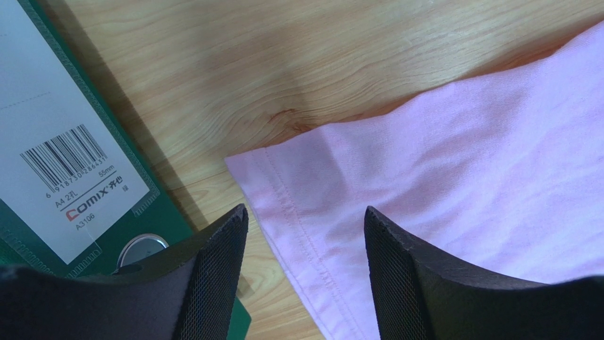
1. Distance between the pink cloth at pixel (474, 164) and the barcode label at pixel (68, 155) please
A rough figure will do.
19 cm.
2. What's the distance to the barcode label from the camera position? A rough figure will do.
12 cm.
